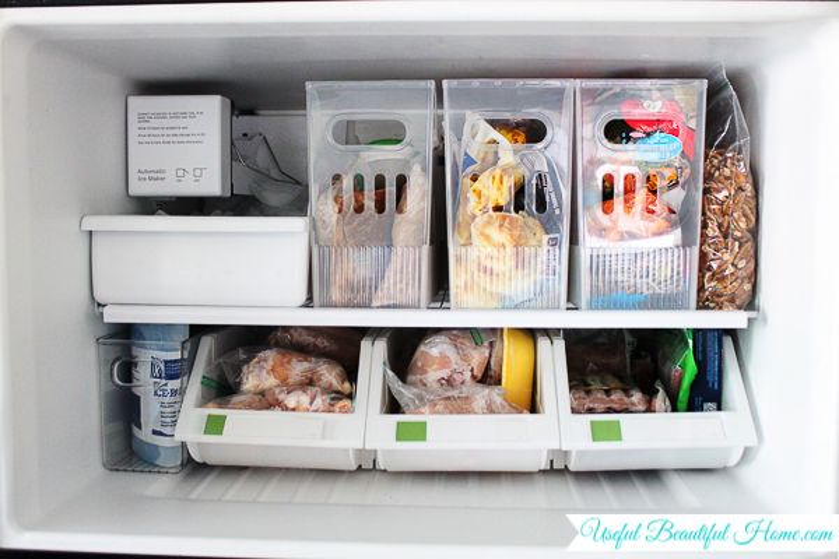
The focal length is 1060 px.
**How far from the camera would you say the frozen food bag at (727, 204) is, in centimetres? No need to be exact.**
101 centimetres.

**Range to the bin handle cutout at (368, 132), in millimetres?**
1180 millimetres.

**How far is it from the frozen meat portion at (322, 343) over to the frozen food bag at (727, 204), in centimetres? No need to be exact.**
44 centimetres.

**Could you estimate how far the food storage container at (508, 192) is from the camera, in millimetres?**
1004 millimetres.

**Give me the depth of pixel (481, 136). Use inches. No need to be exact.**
40 inches.

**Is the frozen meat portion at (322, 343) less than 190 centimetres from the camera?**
Yes.

